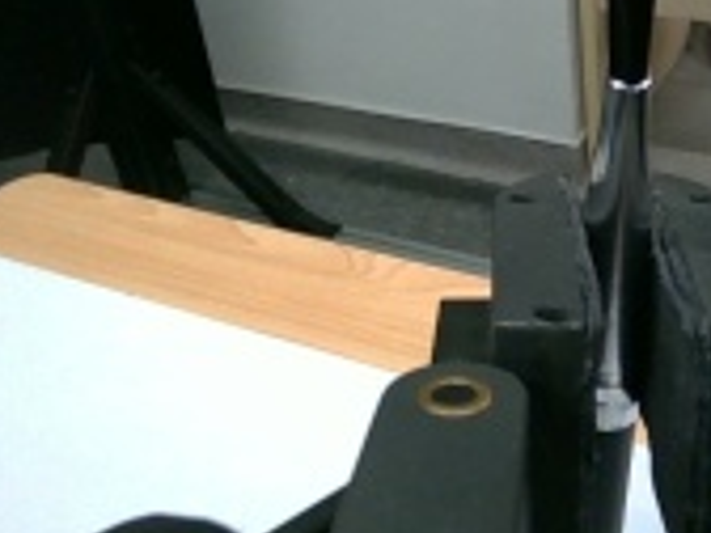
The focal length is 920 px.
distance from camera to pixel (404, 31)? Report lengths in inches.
63.7 in
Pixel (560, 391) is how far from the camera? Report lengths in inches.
3.1 in
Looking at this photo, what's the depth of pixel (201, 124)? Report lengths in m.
1.636 m
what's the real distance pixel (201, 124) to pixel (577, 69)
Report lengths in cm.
65.0 cm
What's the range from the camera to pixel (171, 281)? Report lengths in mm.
554 mm
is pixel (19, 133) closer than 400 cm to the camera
yes
